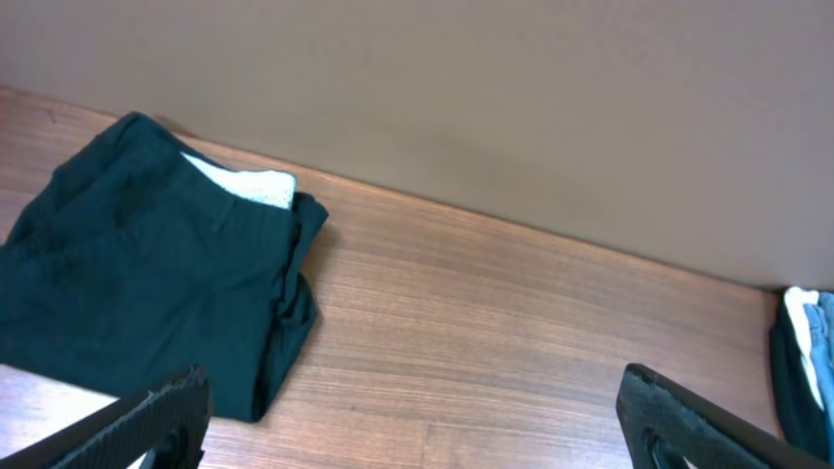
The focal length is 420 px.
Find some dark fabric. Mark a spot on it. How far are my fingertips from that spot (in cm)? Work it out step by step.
Where the fingertips would meet: pixel (413, 385), depth ≈ 9.5 cm
Dark fabric: pixel (798, 411), depth ≈ 56.3 cm
Ahead = object depth - fingertip depth = 56.3 - 9.5 = 46.8 cm
Right of the fingertips ≈ 51.2 cm
Down from the fingertips ≈ 20.2 cm
Straight-line distance = √(ahead² + right² + down²) = √(46.8² + 51.2² + 20.2²) = 72.2 cm
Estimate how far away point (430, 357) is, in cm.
47.6
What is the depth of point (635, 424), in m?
0.088
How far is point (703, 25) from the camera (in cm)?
31.7
